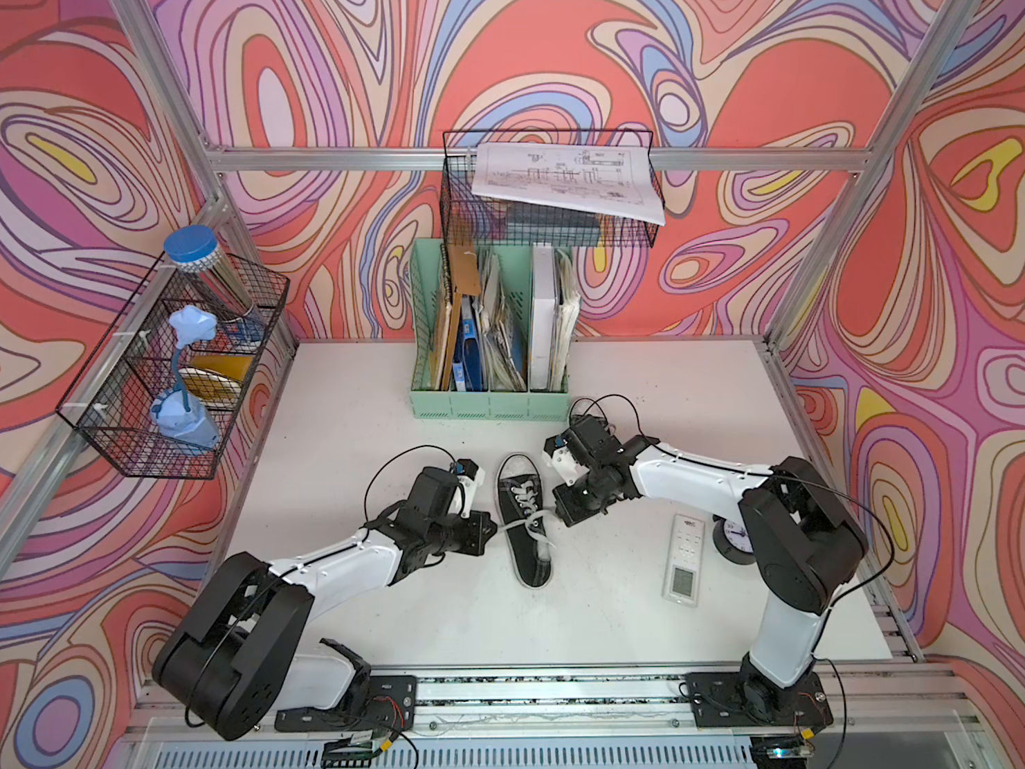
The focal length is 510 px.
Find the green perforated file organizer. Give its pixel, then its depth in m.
(425, 403), 1.040 m
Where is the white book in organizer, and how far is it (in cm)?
(538, 381), 110.1 cm
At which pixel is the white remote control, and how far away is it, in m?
(682, 570), 0.858 m
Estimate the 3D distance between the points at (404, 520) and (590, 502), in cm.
29.2
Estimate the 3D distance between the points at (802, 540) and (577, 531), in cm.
47.2
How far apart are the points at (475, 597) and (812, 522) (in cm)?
53.6
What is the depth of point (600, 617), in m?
0.831
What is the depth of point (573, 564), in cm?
88.8
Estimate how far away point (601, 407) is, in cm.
106.0
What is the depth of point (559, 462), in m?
0.875
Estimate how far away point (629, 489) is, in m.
0.690
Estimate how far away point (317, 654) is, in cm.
59.4
